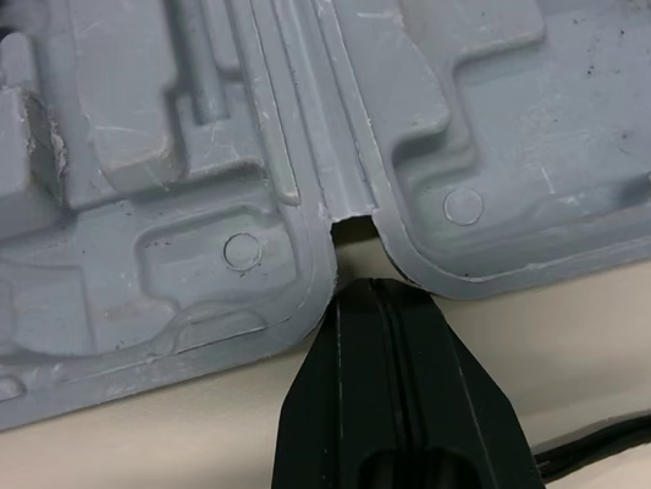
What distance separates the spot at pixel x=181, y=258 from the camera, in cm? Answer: Around 10.0 cm.
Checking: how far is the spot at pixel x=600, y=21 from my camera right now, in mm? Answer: Around 105 mm.
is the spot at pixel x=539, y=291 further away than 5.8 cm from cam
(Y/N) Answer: Y.
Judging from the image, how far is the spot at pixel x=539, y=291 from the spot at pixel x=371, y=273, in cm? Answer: Around 3.4 cm.
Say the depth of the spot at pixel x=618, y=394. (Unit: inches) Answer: Around 3.7 in.
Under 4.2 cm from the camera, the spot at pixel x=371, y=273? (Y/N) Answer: N.
